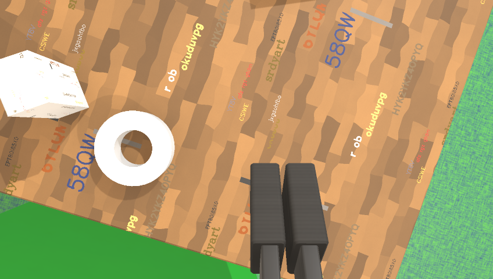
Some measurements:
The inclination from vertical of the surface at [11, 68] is 90°.
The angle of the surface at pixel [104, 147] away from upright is 90°.
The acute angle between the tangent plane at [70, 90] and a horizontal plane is 90°.
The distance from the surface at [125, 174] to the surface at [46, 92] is 0.09 metres.
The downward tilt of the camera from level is 84°.
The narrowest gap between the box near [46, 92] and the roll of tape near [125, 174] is 0.02 metres.
